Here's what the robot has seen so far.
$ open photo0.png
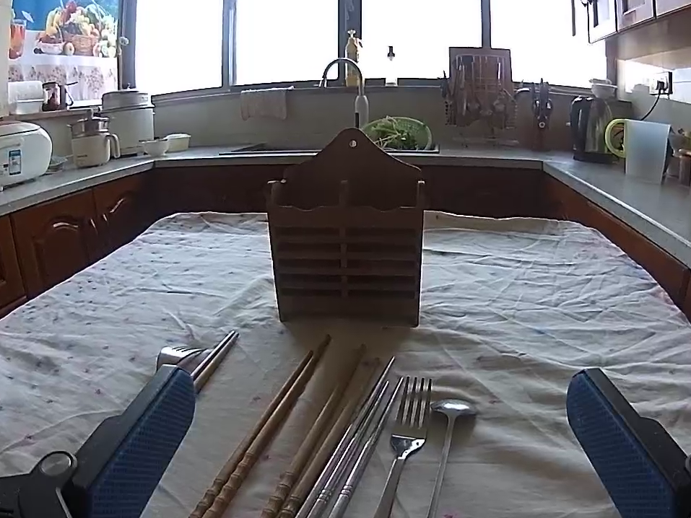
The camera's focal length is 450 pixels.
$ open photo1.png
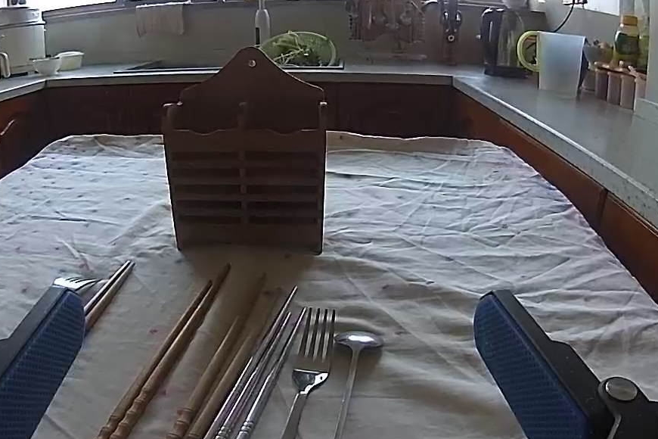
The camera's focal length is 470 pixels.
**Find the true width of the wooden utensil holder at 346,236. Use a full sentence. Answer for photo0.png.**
The real width of the wooden utensil holder at 346,236 is roughly 14.5 centimetres.

